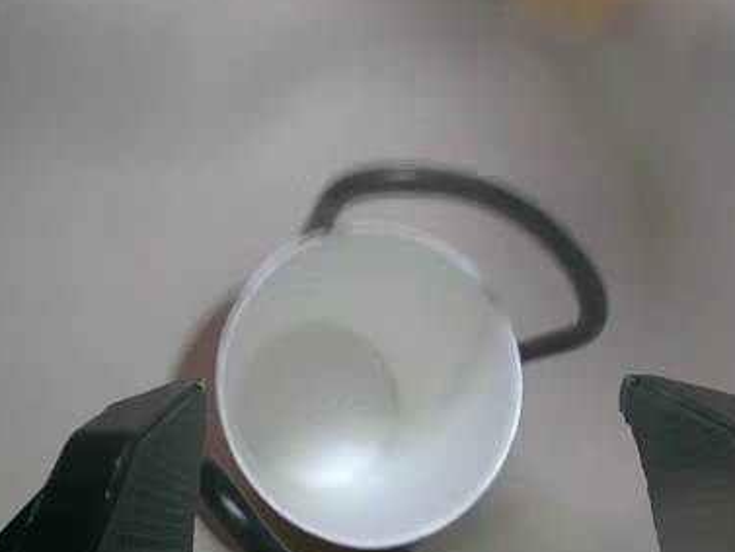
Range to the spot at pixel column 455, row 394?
24.1 centimeters
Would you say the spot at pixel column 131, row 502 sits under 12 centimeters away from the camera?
yes
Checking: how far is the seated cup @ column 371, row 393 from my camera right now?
26.9 centimeters
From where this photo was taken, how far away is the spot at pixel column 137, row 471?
7.3 centimeters
